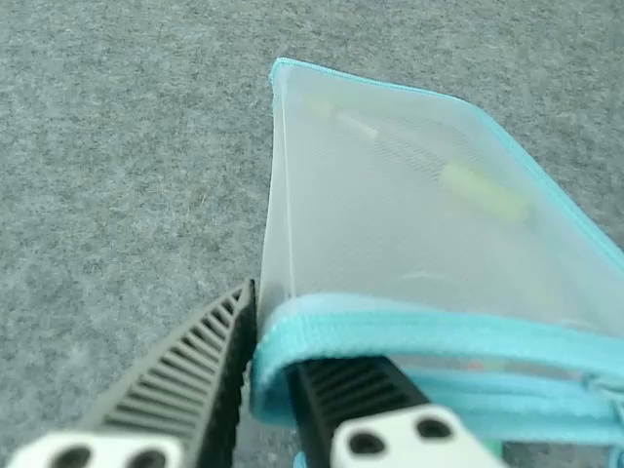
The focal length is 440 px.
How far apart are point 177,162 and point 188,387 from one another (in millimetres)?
176

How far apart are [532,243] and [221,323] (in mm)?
193

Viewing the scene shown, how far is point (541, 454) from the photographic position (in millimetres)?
191

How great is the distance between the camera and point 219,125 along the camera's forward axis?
0.256 metres

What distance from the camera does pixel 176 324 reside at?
19.9 centimetres

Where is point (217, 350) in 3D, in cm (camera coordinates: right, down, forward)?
(-2.1, 2.6, 9.9)

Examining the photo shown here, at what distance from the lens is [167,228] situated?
8.71 inches

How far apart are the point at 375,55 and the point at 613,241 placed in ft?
0.609

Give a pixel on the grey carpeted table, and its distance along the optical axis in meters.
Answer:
(118, 147), 0.241 meters

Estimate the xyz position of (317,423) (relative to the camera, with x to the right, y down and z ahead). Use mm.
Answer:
(1, 35, 81)

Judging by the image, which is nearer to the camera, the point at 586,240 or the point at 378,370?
the point at 378,370

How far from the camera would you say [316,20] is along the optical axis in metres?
0.310

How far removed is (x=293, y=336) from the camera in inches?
3.83

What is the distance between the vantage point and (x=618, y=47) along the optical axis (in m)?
0.337

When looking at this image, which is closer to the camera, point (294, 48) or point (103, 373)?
point (103, 373)

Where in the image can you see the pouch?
(390, 234)

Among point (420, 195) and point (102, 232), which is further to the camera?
point (420, 195)

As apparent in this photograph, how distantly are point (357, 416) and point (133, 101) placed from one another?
0.236m

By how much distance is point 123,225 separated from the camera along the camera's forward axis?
22.0 cm
